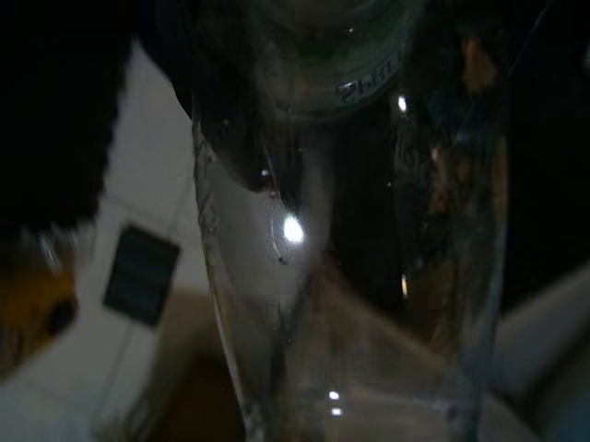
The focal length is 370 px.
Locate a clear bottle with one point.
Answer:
(349,259)

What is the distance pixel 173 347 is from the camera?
2.834 feet
